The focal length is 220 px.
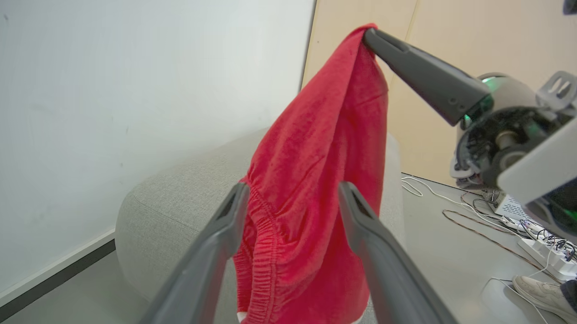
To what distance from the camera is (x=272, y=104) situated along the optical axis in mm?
1356

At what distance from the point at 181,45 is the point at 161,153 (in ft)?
1.133

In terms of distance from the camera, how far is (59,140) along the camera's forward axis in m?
0.465

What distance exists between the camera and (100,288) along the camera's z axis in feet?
1.792

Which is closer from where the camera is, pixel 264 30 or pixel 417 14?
pixel 264 30

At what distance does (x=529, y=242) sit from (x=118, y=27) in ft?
6.214

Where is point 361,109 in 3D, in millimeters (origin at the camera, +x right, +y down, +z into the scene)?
(50, -36, 153)

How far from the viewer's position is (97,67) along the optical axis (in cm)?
49.6

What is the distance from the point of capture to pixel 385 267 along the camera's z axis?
0.216ft

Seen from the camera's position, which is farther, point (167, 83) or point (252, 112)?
point (252, 112)

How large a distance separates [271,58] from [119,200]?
96.2cm

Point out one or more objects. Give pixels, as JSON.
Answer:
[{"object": "power strip", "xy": [543, 250]}]

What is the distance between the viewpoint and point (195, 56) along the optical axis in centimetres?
73.8

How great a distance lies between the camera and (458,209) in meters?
1.342

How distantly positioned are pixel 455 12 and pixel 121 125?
1704 mm

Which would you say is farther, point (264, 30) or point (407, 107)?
point (407, 107)

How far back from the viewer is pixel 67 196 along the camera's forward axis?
1.668 ft

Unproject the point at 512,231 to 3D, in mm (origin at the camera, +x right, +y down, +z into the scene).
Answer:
(1282, 396, 1197)
